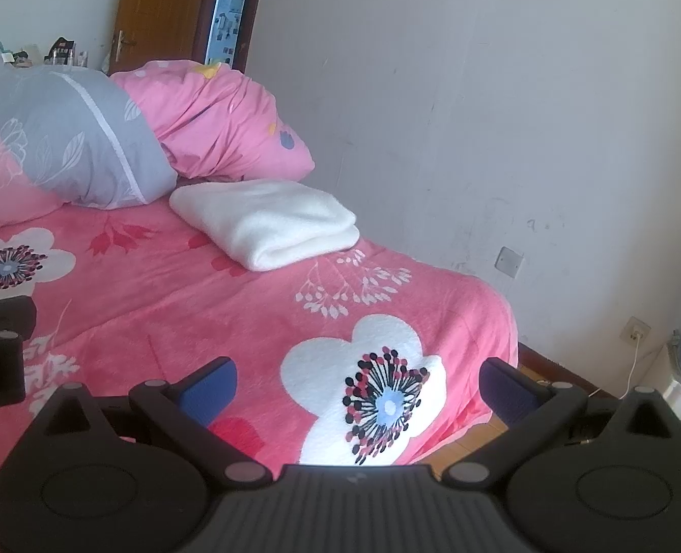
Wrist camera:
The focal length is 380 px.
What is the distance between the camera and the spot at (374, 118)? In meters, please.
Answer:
Depth: 1.423 m.
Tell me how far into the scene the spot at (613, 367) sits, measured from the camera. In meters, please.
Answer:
About 0.991 m from the camera.
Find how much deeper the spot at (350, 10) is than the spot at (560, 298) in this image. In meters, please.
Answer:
Roughly 0.270 m farther from the camera.
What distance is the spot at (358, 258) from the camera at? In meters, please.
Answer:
Maybe 0.627 m.
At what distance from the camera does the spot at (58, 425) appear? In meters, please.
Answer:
The spot at (58, 425) sits about 0.066 m away.
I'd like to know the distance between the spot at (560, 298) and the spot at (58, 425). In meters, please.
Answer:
Looks like 1.280 m.
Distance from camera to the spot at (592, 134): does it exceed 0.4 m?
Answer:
Yes.
